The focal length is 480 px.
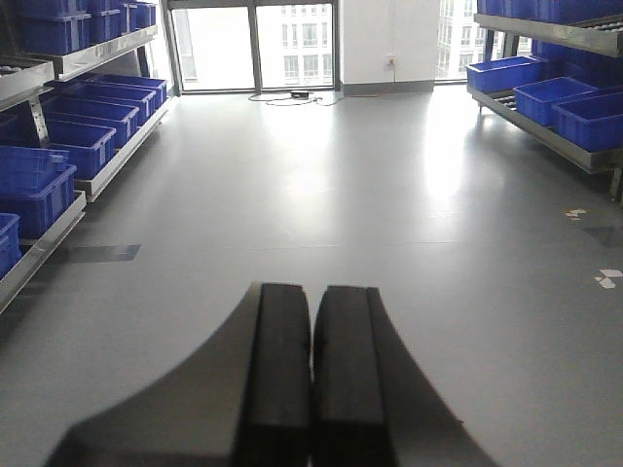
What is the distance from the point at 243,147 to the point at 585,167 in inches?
75.96

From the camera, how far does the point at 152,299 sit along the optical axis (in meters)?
1.666

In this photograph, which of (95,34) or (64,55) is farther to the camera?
(95,34)

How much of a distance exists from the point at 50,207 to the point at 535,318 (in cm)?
176.3

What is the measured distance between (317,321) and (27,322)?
174.5 cm

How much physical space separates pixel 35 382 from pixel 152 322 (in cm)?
35.6

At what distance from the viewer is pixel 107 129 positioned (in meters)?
2.376

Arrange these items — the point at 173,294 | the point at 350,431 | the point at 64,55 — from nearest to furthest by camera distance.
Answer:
1. the point at 350,431
2. the point at 173,294
3. the point at 64,55

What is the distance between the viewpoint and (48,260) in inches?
74.93

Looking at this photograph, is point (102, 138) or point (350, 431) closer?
point (350, 431)

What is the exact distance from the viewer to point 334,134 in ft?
10.855

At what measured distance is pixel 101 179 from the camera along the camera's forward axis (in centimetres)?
224.7

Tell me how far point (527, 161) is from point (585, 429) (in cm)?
190.9

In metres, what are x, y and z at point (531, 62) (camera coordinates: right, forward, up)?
(1.613, 3.458, 1.056)

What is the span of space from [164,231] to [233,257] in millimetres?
404

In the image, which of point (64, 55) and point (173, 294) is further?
point (64, 55)

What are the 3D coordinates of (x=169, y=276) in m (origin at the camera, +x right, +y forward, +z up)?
(-0.504, 1.790, -0.246)

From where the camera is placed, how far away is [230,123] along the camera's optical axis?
3.661m

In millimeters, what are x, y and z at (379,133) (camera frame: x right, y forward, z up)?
(510, 3308, 531)

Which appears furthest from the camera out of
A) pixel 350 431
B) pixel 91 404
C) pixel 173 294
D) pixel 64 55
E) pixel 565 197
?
pixel 565 197

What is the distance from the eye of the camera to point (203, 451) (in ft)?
0.203

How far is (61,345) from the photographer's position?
4.800ft

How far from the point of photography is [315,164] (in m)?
2.804
